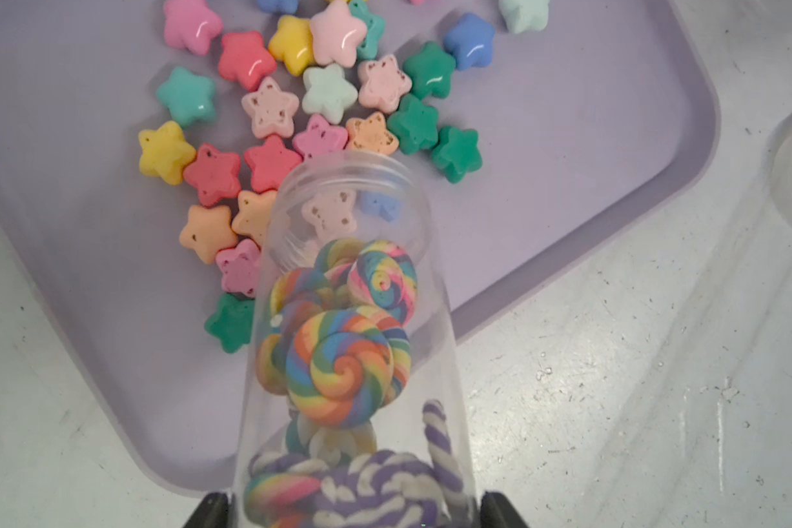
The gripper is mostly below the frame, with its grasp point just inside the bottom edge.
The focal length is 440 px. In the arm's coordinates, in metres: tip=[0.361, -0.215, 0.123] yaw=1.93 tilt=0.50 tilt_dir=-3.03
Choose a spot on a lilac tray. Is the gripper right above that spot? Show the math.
Lilac tray: pixel (45, 62)
Where the gripper would land: (349, 513)
Error right in the image ≈ -0.110 m
Error up in the image ≈ 0.130 m
Image right, in the arm's axes = (cos(yaw), sin(yaw)) = (cos(1.93), sin(1.93)) = (-0.352, 0.936)
Image up, in the arm's axes = (-sin(yaw), cos(yaw)) = (-0.936, -0.352)
Move = error right · image right + error up · image up = -0.110 · (-0.352, 0.936) + 0.130 · (-0.936, -0.352) = (-0.083, -0.149) m
Goal = tip + move = (0.361, -0.215) + (-0.083, -0.149) = (0.278, -0.364) m
Distance to move = √((-0.083)² + (-0.149)²) = 0.171 m
Lined up (within 0.02 m)? 0.171 ≥ 0.02, so no
